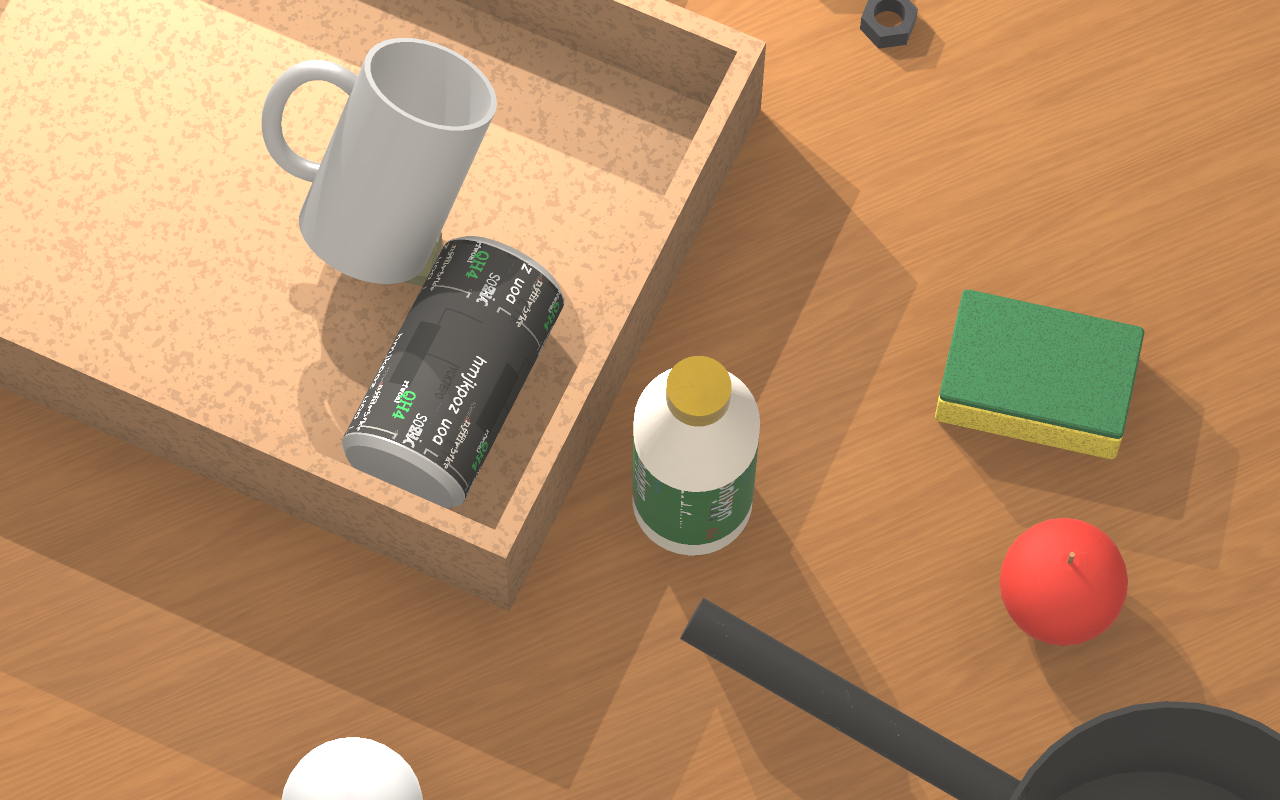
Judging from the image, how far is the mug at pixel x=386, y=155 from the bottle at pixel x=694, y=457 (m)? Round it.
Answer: 0.2 m
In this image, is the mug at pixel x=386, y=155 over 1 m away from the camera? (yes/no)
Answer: yes
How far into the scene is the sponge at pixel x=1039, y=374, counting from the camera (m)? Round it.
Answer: 2.0 m
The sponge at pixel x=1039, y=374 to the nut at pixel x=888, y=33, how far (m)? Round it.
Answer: 0.2 m
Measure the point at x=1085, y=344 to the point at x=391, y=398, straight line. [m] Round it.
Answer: 0.3 m
